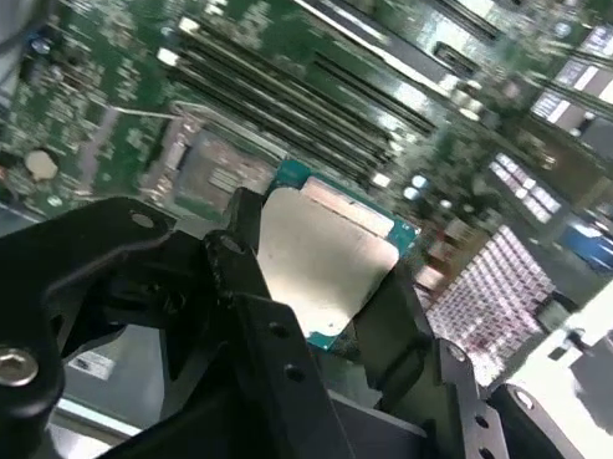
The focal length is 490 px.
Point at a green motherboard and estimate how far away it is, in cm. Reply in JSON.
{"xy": [169, 93], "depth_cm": 31.0}
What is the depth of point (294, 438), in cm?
6.6
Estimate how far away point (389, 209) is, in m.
0.346
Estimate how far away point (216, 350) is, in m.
0.093
